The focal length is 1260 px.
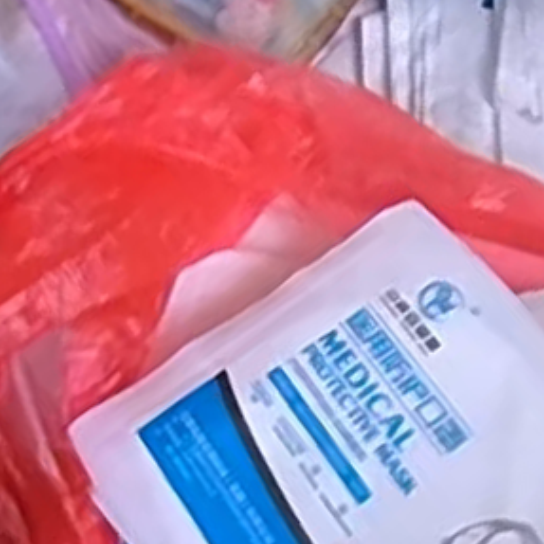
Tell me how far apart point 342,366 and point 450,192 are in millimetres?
98

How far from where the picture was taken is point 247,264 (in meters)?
0.415

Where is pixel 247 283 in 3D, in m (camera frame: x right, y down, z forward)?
(-0.008, 0.004, 0.413)

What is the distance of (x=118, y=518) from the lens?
14.38 inches

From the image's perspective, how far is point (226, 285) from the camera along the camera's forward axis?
0.413m

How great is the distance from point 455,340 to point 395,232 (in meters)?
0.041

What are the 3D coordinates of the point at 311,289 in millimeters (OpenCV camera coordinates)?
(12, 5, 380)

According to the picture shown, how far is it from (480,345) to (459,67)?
0.568 ft

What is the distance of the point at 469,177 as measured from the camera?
1.466ft

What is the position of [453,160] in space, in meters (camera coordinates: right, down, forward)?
(0.066, -0.041, 0.453)

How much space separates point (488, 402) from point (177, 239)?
108 millimetres

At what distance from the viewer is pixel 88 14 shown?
0.547 m

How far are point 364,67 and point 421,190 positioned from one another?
0.107 meters

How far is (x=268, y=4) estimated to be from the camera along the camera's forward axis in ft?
1.730

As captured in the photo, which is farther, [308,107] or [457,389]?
[308,107]

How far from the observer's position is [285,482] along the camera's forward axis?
0.357m

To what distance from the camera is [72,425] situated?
37.7cm

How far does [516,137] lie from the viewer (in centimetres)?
47.2

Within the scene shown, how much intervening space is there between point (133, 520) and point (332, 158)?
0.132m
